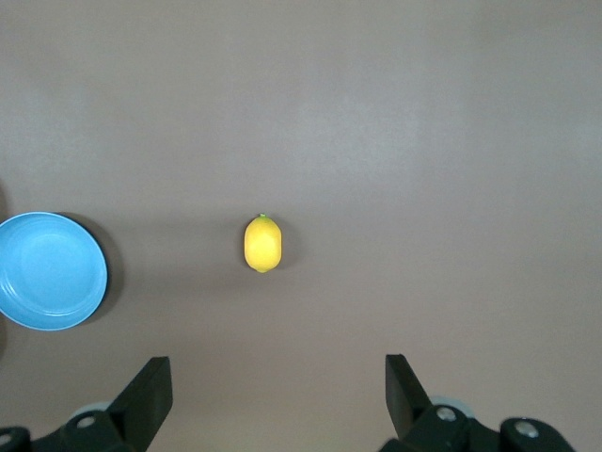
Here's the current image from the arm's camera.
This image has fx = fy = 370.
Where along the depth axis is the spot at pixel (x=114, y=83), counting from the camera?
0.570m
how far away is the spot at pixel (x=243, y=184) from the camera in this shot
0.598m
Is the spot at pixel (x=513, y=173) more distant from the camera than 1m?
No
Camera-to-spot at pixel (x=72, y=210) range?
0.594m
Calculate the distance from the spot at pixel (x=267, y=72) to the spot at pixel (x=72, y=210).
0.390m
What's the 3D distance the spot at pixel (x=513, y=173) to the spot at pixel (x=494, y=81)?
0.155m
What's the camera's distance to the spot at pixel (x=39, y=138)?
0.577m
how far the spot at pixel (x=114, y=83) from the spot at pixel (x=243, y=184)
0.255m
